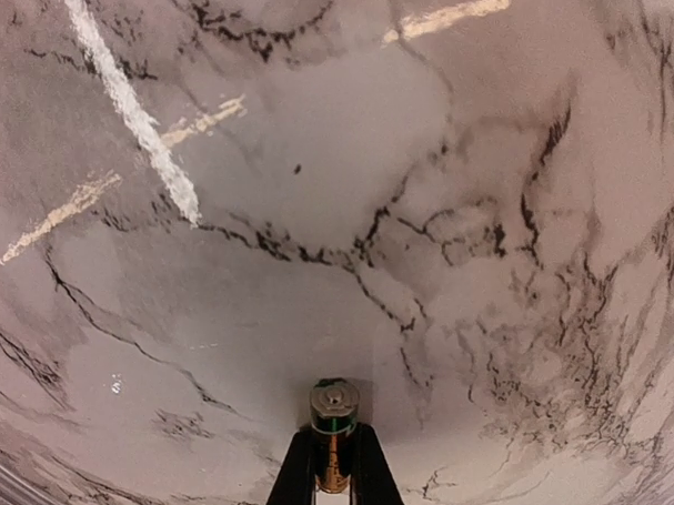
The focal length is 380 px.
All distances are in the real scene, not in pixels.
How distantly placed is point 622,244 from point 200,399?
102mm

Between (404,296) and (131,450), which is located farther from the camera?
(131,450)

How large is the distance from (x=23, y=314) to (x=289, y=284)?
0.066m

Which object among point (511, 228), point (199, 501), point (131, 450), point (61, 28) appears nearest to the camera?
point (61, 28)

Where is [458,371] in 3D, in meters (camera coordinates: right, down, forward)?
(0.028, 0.027, 0.082)

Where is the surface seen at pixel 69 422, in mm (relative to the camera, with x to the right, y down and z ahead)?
(-84, 54, 92)

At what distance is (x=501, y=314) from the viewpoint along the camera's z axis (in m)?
0.073

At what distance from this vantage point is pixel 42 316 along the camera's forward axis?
0.069 meters

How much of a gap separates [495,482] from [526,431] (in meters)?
0.039

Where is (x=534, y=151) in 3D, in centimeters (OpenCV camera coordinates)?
(3.2, -1.6, 5.5)

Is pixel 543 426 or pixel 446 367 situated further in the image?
pixel 543 426

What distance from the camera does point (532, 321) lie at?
7.5 cm

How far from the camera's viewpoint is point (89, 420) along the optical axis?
90mm

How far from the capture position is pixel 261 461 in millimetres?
100

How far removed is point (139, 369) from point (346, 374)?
0.048m

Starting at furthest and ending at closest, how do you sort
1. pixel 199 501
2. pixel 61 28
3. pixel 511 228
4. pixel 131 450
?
pixel 199 501, pixel 131 450, pixel 511 228, pixel 61 28

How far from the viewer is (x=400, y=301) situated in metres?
0.070

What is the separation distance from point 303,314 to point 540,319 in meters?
0.051

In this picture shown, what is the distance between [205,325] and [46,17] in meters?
0.063

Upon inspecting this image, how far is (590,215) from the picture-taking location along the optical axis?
0.062 metres

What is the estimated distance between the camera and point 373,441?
3.30 inches

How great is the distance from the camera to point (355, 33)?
0.046 meters

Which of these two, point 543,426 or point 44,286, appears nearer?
point 44,286
